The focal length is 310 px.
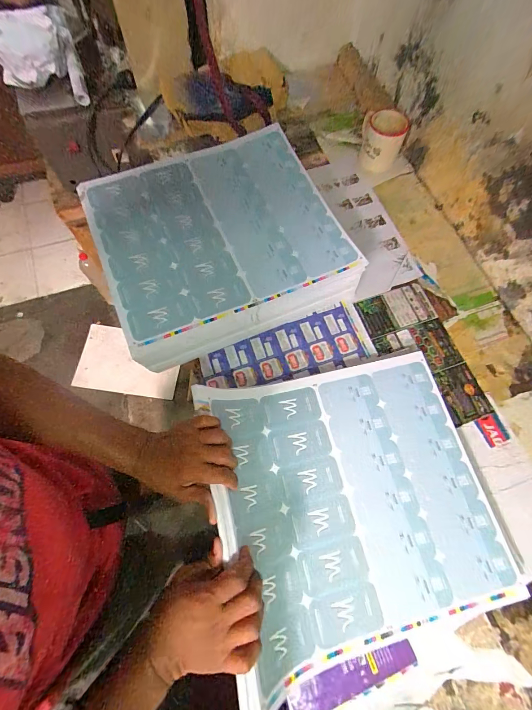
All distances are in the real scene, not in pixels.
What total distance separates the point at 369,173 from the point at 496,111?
0.230 m

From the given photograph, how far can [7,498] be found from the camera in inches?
10.75

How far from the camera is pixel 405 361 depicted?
1.750 ft

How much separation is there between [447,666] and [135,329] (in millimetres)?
626

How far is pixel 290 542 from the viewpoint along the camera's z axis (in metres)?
0.426

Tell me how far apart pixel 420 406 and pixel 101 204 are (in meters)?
0.651

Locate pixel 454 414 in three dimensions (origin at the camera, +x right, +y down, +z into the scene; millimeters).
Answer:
(320, 101, 531)

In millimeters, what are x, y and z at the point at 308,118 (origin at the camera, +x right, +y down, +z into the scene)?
(102, -568, 752)

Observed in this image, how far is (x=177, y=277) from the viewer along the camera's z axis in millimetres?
508

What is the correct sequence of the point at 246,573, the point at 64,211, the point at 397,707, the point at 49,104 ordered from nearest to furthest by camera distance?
1. the point at 246,573
2. the point at 397,707
3. the point at 49,104
4. the point at 64,211

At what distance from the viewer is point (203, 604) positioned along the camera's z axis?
32.4 cm

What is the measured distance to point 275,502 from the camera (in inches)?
17.33

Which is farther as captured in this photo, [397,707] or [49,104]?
[49,104]

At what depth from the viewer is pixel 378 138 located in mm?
647

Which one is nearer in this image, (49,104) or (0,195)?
(49,104)

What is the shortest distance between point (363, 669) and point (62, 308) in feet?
5.598

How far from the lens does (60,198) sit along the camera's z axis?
3.191ft

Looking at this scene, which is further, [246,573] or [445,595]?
[445,595]

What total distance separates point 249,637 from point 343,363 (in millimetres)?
396

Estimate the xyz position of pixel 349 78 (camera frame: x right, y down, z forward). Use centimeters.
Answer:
(20.8, -68.9, 78.1)

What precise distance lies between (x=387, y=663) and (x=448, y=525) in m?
0.194

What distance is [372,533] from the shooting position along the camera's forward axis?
0.441 metres

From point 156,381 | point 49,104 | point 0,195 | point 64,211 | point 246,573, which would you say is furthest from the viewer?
point 0,195
